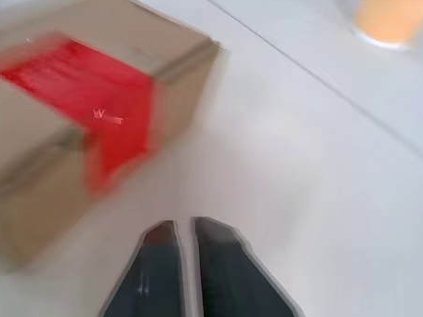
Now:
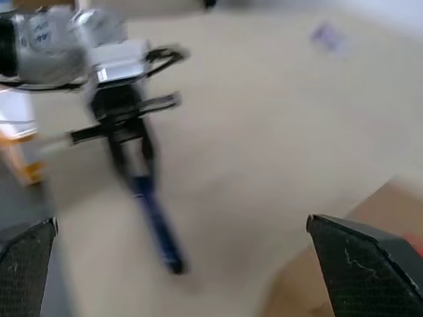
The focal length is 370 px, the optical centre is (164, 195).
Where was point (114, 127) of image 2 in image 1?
out of view
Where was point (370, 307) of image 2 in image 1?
on the gripper
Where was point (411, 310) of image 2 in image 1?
on the gripper
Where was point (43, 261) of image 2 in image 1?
on the gripper
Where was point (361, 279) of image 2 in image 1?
on the gripper
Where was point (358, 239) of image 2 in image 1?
on the gripper
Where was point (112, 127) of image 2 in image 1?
out of view
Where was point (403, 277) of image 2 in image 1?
on the gripper
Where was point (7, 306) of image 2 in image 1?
on the gripper
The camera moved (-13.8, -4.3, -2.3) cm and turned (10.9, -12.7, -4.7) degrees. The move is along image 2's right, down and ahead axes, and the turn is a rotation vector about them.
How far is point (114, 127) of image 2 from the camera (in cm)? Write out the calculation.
Match in image 1: out of view, so can't triangulate
Depth by eye: about 31.8 cm
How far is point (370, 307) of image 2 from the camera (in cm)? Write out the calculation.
Match in image 1: it moves with the camera, so can't triangulate
Depth by eye: about 7.3 cm
